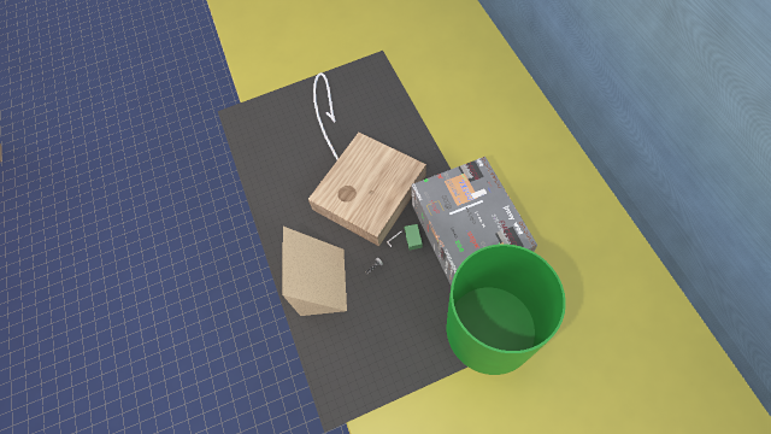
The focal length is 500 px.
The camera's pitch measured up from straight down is 26°.
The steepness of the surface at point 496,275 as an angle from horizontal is 89°.
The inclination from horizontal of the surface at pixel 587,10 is 90°.
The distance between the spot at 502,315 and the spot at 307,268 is 30.3 centimetres.
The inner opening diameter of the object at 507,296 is 13.0 centimetres.
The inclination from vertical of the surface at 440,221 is 90°.
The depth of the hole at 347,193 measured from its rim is 1.9 centimetres.
